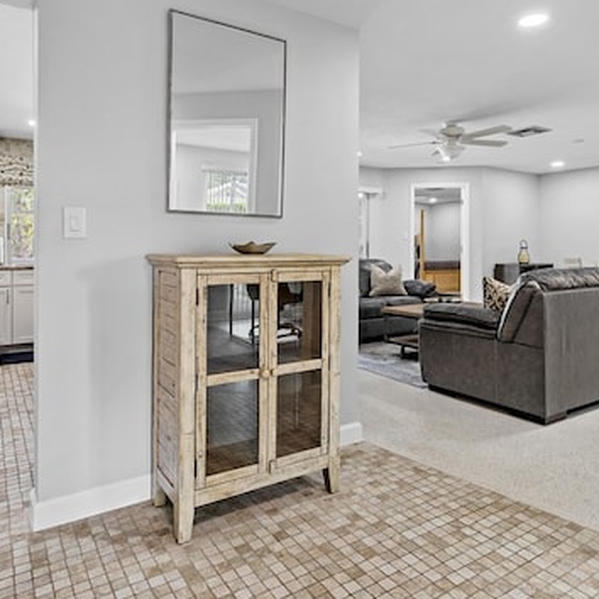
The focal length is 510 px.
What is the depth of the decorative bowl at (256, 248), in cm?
224.0
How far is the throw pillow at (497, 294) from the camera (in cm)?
365.6
